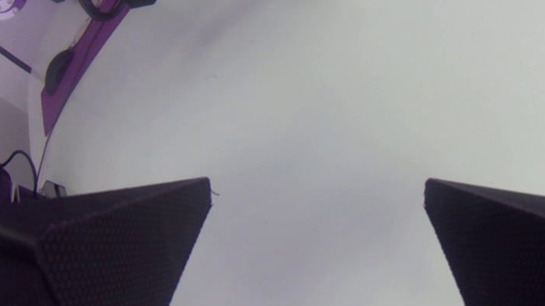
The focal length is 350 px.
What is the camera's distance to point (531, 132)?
20.1 cm

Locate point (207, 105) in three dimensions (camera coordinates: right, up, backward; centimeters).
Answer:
(-7.5, 5.2, -39.7)

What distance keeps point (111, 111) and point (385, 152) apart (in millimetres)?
445

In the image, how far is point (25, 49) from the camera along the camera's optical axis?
215.2cm

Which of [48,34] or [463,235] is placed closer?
[463,235]

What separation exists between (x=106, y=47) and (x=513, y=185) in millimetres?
725

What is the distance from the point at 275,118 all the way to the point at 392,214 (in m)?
0.146

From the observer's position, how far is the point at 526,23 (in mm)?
223

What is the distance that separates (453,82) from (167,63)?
38.5 centimetres

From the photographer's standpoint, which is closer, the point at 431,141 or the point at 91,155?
the point at 431,141

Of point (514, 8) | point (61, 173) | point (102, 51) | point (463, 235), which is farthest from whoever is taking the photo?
point (102, 51)

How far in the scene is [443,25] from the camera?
0.269 meters

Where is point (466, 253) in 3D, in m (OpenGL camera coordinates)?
(0.050, -0.029, -0.082)

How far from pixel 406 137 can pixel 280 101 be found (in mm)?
132

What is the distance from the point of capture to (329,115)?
30.3 cm

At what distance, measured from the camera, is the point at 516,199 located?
0.215 ft

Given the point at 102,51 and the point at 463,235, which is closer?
the point at 463,235

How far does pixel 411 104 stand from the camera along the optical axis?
0.865ft

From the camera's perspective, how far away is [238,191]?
1.082 feet

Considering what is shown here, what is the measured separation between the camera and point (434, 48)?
26.7 cm

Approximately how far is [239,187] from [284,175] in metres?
0.048

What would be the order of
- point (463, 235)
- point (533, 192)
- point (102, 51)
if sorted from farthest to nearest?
point (102, 51) → point (533, 192) → point (463, 235)

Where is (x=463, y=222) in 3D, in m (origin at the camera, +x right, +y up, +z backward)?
(0.049, -0.020, -0.082)
